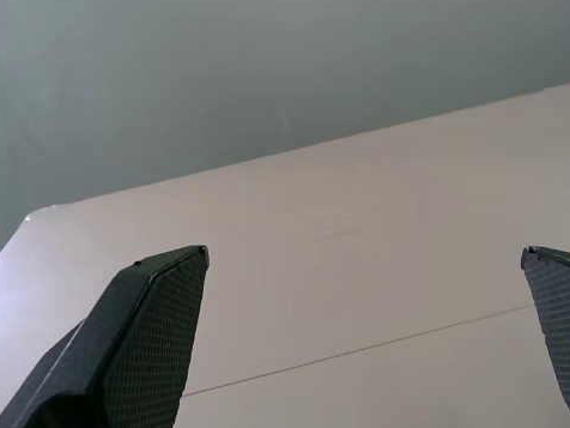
The estimated depth of the point at 289,396 from the camera is 10.7 inches.
The depth at the point at 352,243 is 17.1 inches.
The camera sees the point at 152,267 at a depth of 3.2 inches.
Depth-wise, of the point at 201,267 and the point at 159,380, the nearer is the point at 159,380.
Weighing the point at 22,130 against the point at 139,401 for camera distance, the nearer is the point at 139,401.
The vector from the point at 201,267 to the point at 22,130 has a length of 33.3 inches.
